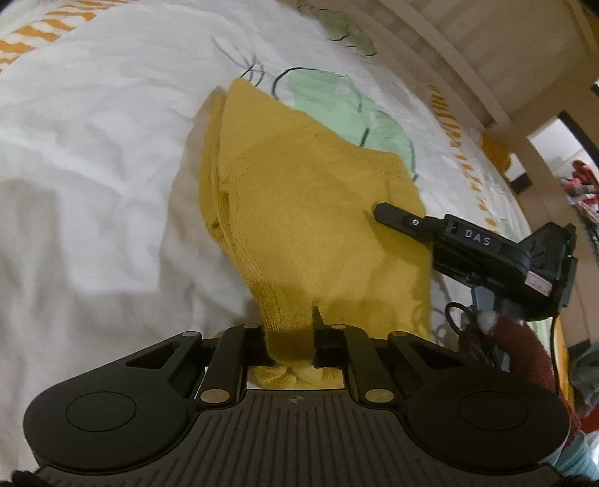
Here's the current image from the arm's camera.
How far apart, point to point, are the point at (185, 235) and the point at (477, 67) (mm)? 1266
Give a pixel on a white bed sheet, and its distance along the optical axis in mm. Write not visible for anything that's not in the picture. (94, 150), 131 millimetres
How far is the point at (243, 298) away from the point at (346, 175) (mm)? 129
